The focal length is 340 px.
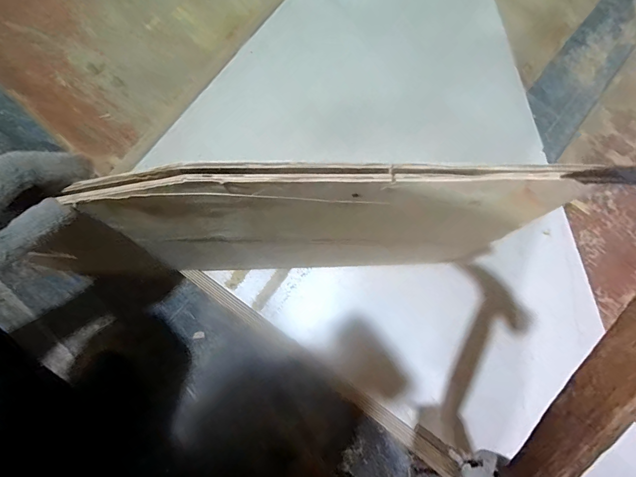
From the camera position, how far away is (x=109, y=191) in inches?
10.57

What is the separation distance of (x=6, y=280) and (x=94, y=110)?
32.7 centimetres

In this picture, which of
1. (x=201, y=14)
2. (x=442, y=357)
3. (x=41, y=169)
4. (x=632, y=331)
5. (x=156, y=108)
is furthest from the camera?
(x=201, y=14)

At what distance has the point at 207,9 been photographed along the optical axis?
0.681 m

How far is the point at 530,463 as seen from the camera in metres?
0.224

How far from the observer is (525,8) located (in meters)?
0.682

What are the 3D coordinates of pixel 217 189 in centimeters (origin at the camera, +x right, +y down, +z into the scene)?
(-7.6, -3.7, 26.0)

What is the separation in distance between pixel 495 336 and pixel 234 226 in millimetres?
444

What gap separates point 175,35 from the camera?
649mm

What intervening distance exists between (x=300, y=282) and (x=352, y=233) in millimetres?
196

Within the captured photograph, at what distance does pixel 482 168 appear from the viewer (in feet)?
0.847

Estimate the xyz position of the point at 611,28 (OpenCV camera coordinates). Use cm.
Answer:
(57.7, -41.3, 67.5)

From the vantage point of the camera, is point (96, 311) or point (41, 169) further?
point (96, 311)

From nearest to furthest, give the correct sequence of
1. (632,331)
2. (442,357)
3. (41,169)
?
1. (632,331)
2. (41,169)
3. (442,357)

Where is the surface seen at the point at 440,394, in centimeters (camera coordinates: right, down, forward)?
(18.4, 23.4, 51.4)

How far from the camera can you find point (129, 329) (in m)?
0.570

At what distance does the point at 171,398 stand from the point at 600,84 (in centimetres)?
94.5

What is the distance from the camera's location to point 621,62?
2.180ft

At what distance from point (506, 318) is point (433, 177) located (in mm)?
385

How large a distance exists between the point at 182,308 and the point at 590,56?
896 millimetres

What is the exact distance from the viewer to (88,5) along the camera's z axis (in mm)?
666

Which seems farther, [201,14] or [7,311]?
[201,14]

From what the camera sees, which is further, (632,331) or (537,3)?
(537,3)
